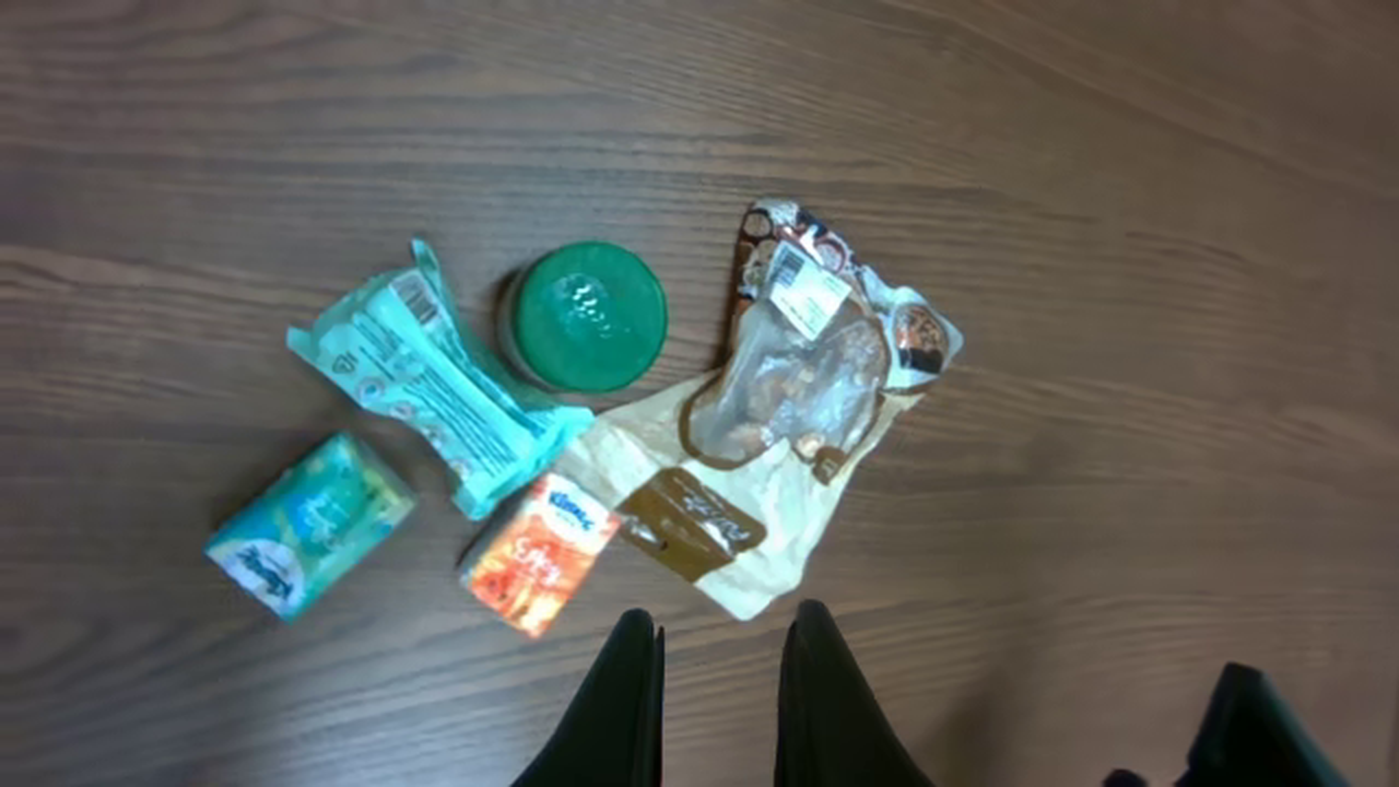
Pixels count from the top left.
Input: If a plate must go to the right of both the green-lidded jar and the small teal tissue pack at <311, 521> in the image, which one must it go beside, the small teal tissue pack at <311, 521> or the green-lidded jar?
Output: the green-lidded jar
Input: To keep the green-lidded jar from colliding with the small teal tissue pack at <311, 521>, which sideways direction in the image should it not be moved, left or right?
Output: left
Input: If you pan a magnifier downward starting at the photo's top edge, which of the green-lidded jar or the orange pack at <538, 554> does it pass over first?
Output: the green-lidded jar
